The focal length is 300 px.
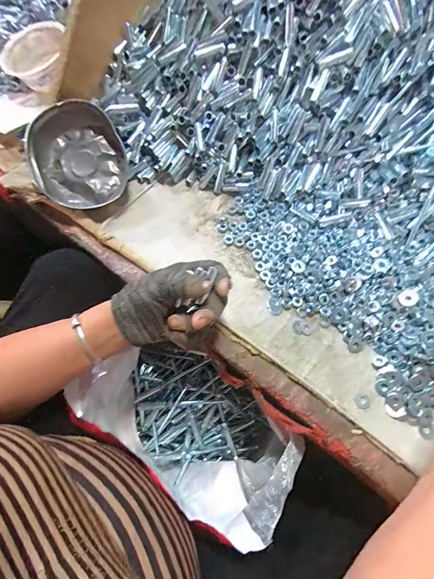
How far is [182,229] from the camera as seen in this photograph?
0.45 meters

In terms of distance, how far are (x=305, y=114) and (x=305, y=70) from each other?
51 millimetres

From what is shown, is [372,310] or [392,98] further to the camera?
[392,98]

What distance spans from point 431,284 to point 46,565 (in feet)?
1.54

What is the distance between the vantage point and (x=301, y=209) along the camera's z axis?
444 mm

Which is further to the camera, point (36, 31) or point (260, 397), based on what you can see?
point (36, 31)

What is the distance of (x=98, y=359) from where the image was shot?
1.147 ft

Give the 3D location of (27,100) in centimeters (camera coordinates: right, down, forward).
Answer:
(-31.0, -30.4, 50.4)

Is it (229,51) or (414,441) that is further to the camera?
(229,51)

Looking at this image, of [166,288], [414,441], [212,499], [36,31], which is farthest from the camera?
[36,31]

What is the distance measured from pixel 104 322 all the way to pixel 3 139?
0.34 metres

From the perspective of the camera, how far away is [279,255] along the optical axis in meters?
0.42

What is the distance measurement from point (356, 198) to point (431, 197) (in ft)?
0.29

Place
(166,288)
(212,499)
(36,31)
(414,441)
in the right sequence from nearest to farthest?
(166,288), (414,441), (212,499), (36,31)

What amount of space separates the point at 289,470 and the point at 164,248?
33.6 centimetres

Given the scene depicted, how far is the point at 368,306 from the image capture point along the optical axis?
387 millimetres

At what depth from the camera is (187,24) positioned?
0.44 metres

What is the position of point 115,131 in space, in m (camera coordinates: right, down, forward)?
(-0.148, -0.226, 0.451)

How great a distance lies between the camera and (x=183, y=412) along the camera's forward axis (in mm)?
494

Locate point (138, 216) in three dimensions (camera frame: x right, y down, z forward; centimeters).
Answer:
(-11.7, -10.6, 45.6)

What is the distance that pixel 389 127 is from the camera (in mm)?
431

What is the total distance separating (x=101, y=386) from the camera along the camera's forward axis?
428mm

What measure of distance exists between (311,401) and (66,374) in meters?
0.29
